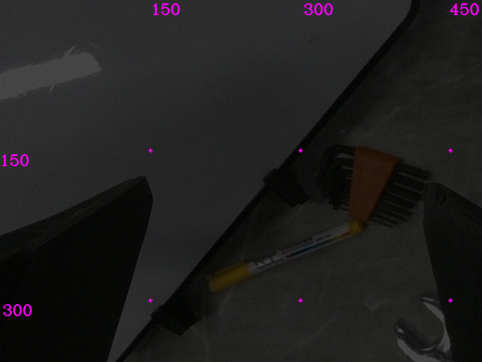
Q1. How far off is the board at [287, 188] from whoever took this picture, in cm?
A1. About 33.8 cm from the camera.

